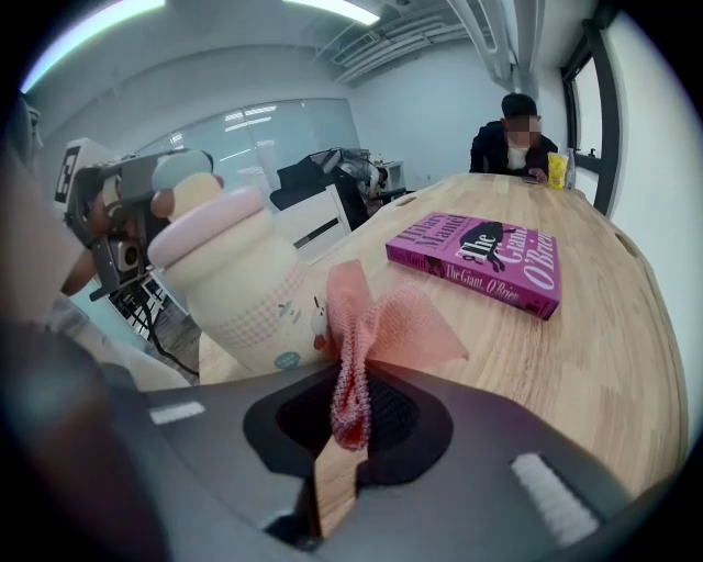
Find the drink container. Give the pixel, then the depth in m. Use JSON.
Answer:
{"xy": [237, 291], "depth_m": 0.062}

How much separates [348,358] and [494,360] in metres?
0.14

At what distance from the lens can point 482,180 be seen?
0.59 m

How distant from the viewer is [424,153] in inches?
97.60

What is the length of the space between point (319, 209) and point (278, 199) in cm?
60.6

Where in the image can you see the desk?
[615,361]

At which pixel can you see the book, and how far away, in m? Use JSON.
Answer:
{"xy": [478, 257], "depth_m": 0.180}

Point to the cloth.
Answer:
[386,330]

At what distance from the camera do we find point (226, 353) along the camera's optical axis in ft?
0.66

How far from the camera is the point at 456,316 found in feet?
0.53

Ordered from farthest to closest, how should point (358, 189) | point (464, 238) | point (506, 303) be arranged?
point (358, 189) → point (464, 238) → point (506, 303)

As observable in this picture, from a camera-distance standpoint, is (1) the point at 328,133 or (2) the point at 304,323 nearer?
(2) the point at 304,323

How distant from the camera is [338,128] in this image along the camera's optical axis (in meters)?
2.62

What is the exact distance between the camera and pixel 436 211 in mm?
405

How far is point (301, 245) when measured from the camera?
50.3 centimetres

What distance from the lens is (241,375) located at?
0.548 feet

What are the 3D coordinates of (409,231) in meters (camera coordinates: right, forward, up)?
(0.101, 0.285, 0.085)

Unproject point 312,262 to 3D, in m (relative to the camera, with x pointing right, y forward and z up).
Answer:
(-0.089, 0.354, 0.033)

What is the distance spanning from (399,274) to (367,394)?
18.4 cm

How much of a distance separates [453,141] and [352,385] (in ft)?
11.28

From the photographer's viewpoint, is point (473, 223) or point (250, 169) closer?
point (473, 223)
